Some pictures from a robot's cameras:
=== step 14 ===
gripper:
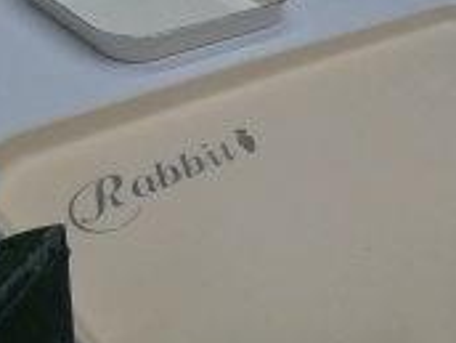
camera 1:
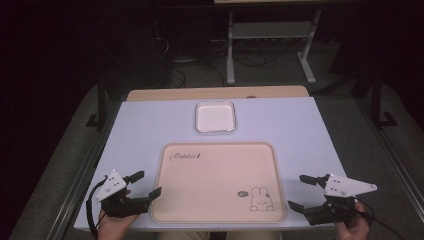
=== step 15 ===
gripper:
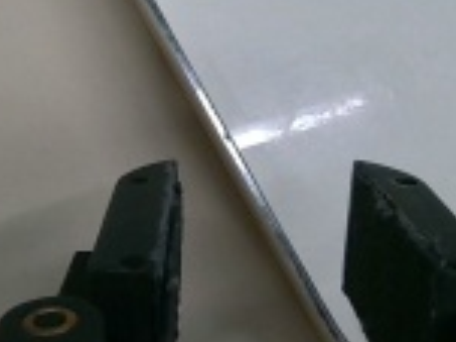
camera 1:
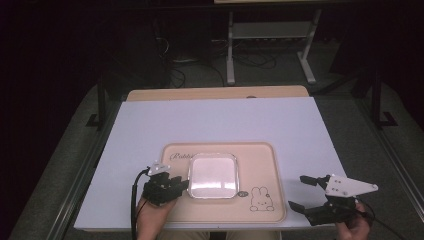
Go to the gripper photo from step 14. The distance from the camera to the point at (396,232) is 246 mm.
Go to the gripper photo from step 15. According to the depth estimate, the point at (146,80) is 161 mm from the camera.
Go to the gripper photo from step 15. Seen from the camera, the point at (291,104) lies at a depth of 169 mm.
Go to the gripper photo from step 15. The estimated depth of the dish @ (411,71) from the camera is 185 mm.
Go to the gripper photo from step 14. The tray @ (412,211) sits 259 mm from the camera.
